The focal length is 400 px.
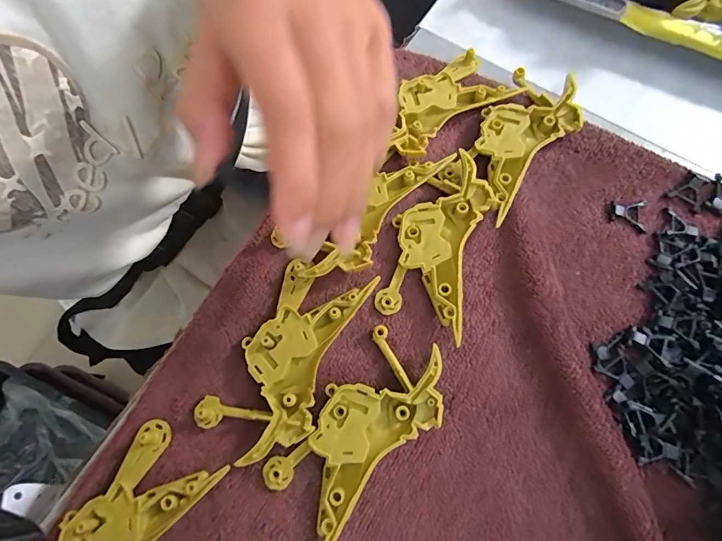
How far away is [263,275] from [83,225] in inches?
4.46

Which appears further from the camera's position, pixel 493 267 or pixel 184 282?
pixel 184 282

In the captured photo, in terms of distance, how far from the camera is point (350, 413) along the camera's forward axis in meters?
0.195

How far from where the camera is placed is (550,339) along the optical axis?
202 mm

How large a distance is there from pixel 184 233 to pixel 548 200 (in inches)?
10.91

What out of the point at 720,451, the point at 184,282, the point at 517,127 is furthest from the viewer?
the point at 184,282

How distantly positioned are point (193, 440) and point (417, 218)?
163mm

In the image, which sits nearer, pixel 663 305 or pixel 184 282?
pixel 663 305

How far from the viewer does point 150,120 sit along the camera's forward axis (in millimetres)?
222

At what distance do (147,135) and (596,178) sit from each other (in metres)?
0.262

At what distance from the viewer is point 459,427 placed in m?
0.200

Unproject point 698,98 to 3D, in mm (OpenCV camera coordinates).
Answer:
(221, -113, 261)

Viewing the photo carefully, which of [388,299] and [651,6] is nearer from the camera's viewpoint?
[388,299]

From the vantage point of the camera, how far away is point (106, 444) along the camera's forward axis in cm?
19.9

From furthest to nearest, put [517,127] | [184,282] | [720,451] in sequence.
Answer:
[184,282] → [517,127] → [720,451]

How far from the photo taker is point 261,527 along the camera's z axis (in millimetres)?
187

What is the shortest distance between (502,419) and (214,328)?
6.15 inches

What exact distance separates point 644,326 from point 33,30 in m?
0.315

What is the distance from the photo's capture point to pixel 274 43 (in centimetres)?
12.7

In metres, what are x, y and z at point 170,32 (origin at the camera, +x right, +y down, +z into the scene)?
(-0.095, -0.119, 0.199)

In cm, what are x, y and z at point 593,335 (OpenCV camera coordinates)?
(12.4, 3.5, 21.2)

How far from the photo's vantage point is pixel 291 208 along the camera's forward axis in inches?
5.34

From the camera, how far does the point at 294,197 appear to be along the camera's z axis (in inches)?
5.30
